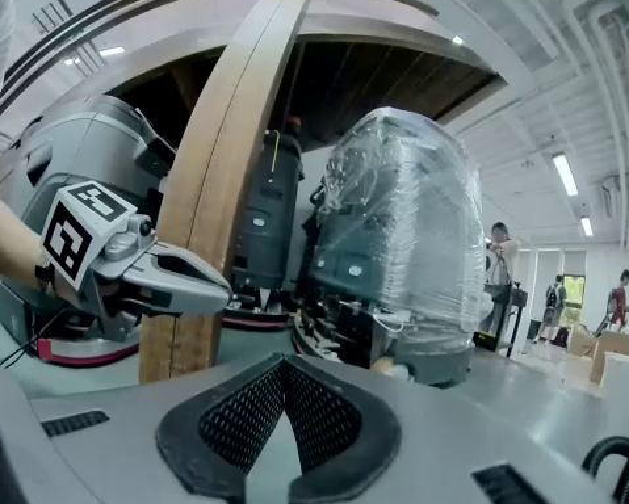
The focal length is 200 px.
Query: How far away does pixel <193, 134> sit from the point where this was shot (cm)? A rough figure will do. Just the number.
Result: 33
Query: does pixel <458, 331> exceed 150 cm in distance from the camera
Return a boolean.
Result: false
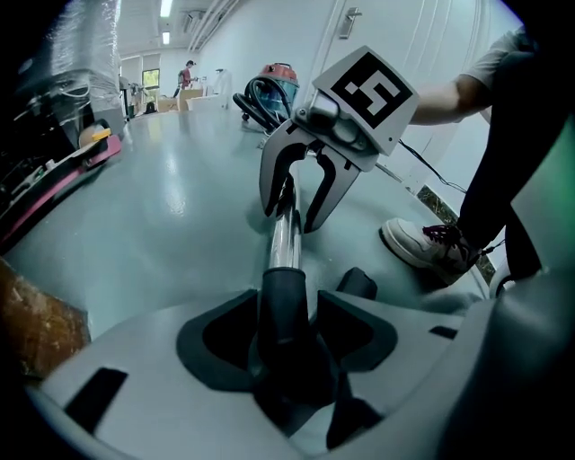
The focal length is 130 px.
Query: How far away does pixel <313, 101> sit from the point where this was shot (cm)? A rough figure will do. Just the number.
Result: 9
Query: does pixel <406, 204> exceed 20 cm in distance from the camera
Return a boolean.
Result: true
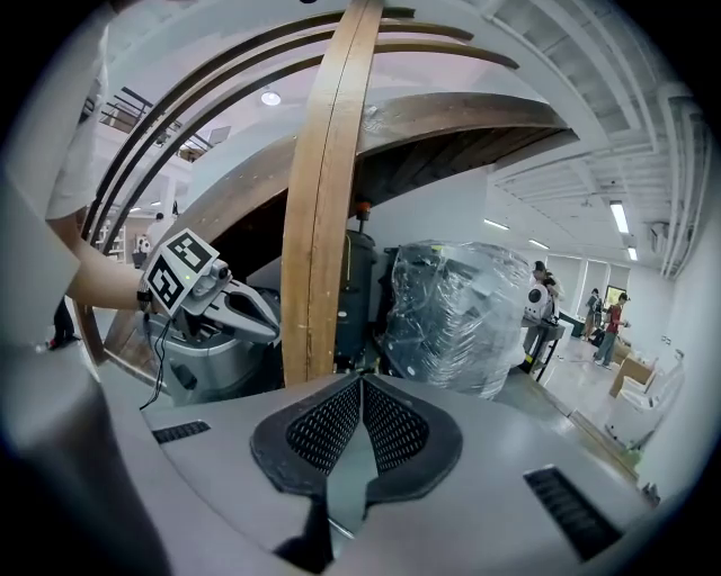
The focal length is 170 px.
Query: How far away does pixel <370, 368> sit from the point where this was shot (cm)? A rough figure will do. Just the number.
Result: 124
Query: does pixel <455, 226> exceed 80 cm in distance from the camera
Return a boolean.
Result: true
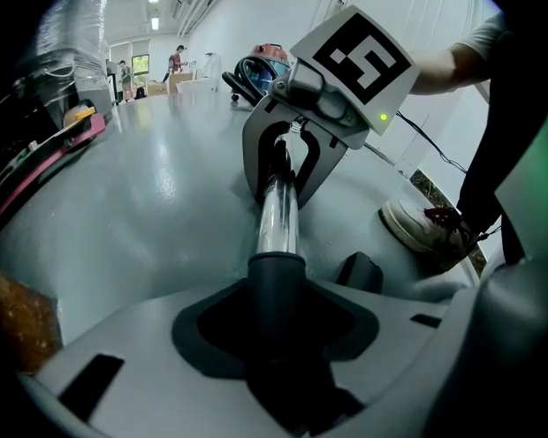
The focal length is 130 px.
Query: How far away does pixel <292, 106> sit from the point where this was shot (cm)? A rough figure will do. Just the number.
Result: 10
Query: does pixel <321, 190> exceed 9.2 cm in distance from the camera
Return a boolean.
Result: true
